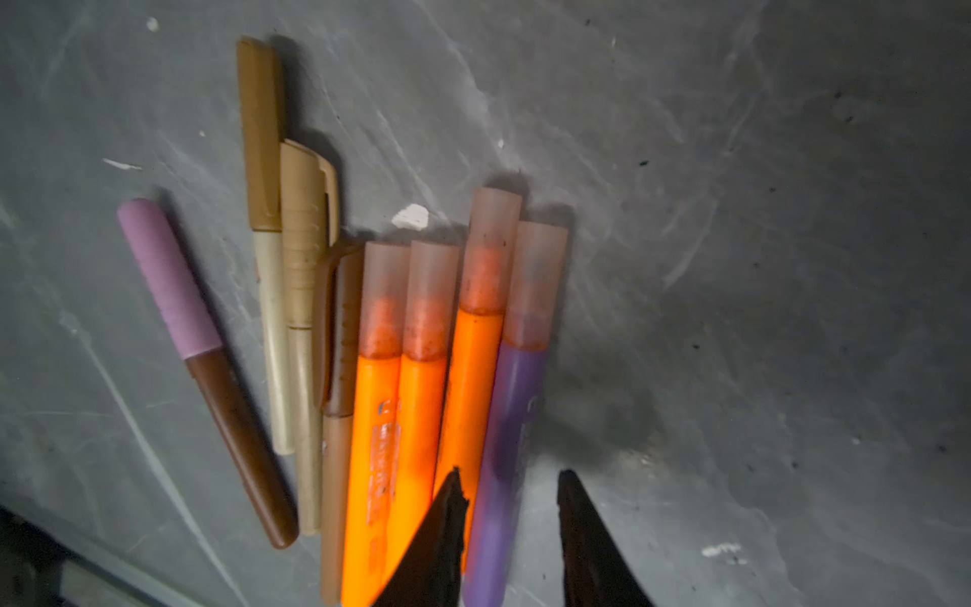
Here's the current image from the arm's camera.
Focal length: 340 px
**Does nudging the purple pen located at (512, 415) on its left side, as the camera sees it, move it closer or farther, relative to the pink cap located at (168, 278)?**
farther

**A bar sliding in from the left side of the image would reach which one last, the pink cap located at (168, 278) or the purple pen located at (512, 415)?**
the purple pen

